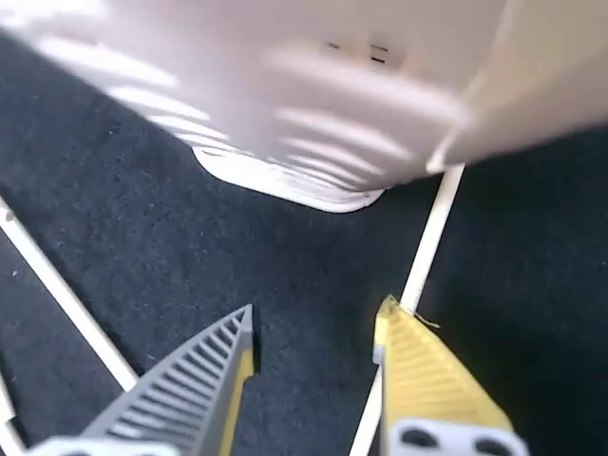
Looking through the camera, the surface at 417,330 is about 11.1 cm away.
Looking through the camera, the surface at 214,345 is about 10.0 cm away.
Looking through the camera, the surface at 437,357 is about 9.9 cm away.
